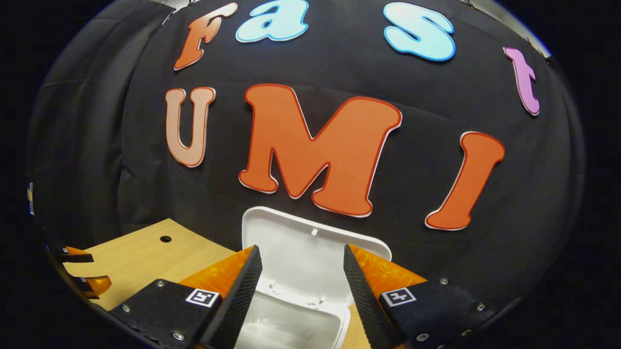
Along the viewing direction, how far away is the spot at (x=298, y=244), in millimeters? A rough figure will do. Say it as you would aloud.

one hundred ninety-six millimetres

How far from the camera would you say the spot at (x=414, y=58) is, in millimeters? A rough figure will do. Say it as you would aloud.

two hundred seventy-five millimetres

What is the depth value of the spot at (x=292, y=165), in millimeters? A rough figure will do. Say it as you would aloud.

three hundred ninety-six millimetres

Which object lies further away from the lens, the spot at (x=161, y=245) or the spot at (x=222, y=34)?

the spot at (x=161, y=245)

